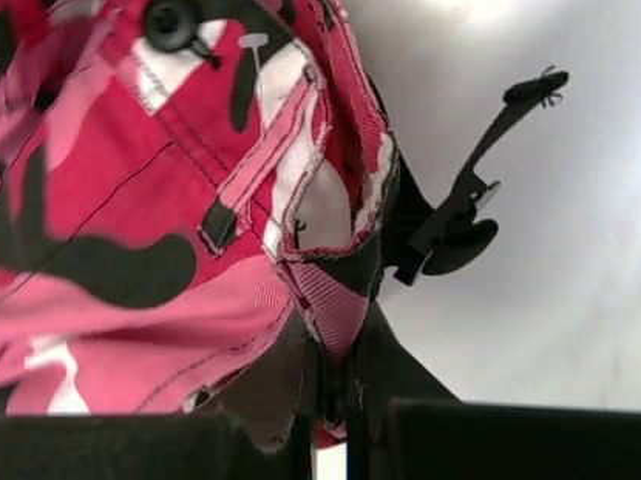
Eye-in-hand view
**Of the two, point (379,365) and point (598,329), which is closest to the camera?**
Point (379,365).

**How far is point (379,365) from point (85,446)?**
69 mm.

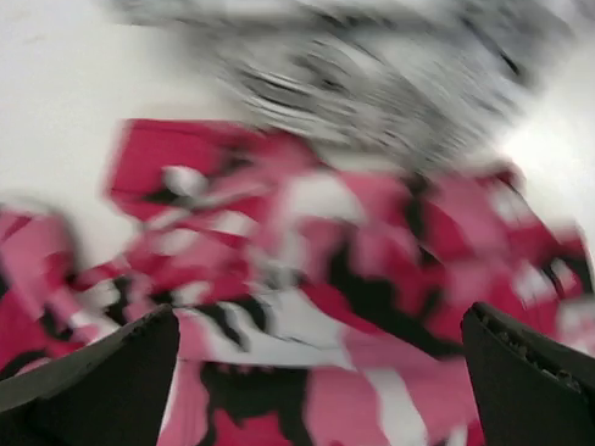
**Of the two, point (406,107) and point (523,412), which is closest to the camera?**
Point (523,412).

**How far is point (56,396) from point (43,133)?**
431 mm.

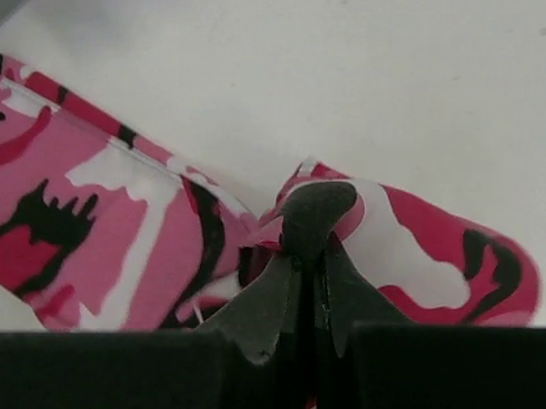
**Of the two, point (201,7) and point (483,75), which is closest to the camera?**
Point (483,75).

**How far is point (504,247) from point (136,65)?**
381 mm.

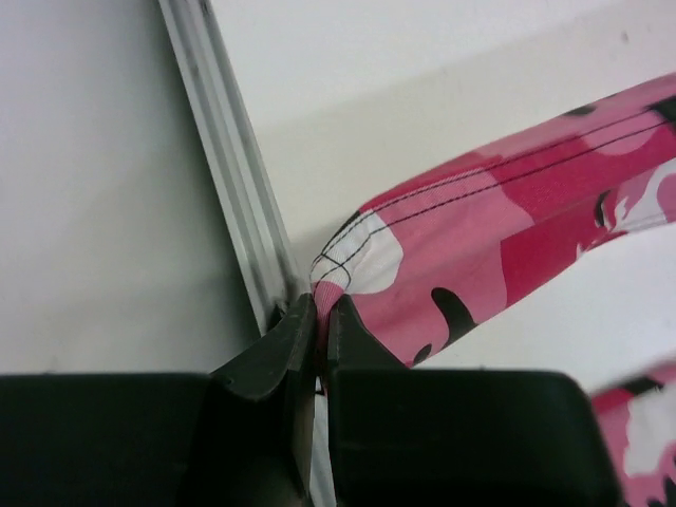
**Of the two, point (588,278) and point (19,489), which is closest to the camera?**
Point (19,489).

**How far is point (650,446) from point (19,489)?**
409 mm.

